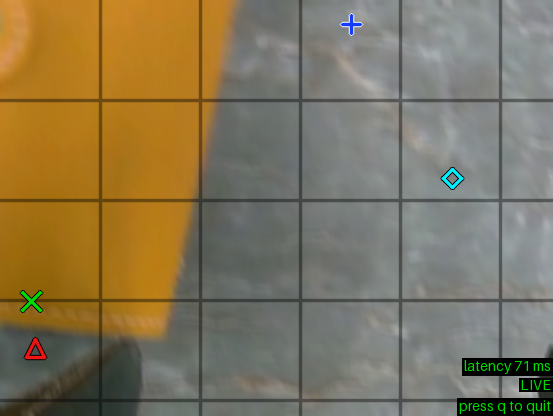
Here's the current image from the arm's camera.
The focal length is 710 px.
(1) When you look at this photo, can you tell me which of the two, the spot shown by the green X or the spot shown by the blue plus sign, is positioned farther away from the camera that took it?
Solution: The spot shown by the blue plus sign.
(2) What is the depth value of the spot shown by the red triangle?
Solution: About 157mm.
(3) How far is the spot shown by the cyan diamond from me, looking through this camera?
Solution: About 208mm.
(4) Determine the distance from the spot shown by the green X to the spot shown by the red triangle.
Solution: About 23mm.
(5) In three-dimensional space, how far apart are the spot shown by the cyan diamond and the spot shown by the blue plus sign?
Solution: About 54mm.
